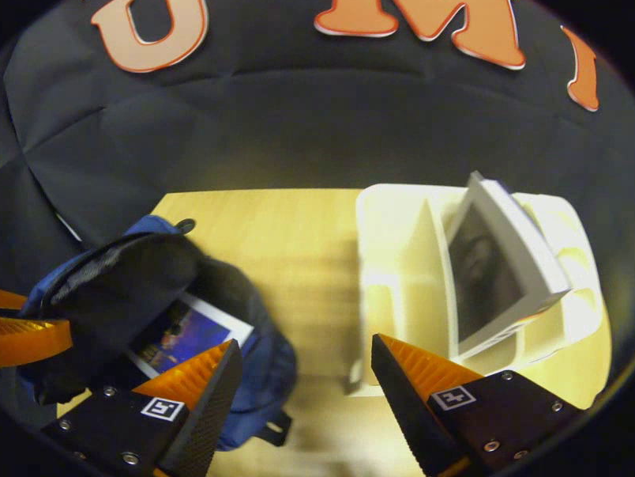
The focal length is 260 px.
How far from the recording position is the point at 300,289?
0.373 m

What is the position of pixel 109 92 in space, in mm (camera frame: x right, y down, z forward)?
(-404, -335, 288)

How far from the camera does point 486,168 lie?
401 millimetres

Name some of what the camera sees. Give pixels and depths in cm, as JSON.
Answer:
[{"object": "blue-covered book", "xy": [186, 333], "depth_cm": 25.4}, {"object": "grey portrait cover", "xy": [494, 270], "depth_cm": 17.4}, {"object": "open schoolbag", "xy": [261, 348], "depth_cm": 25.3}]

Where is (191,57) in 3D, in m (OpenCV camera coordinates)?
(-0.190, -0.328, 0.264)

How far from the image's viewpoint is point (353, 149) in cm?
42.7

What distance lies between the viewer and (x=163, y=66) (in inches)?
10.53

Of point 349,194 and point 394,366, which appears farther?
point 349,194

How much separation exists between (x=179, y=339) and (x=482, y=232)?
0.346 m

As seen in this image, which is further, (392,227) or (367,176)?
(367,176)

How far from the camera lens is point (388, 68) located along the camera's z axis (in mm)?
276

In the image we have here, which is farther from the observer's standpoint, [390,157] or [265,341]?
[390,157]

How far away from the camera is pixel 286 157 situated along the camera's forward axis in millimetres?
459

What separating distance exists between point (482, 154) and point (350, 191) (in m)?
0.286

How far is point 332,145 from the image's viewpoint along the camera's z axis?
0.423 meters

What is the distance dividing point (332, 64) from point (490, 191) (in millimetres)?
284

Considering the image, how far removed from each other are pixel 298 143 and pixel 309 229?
178 mm

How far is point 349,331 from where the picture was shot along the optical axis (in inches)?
12.87
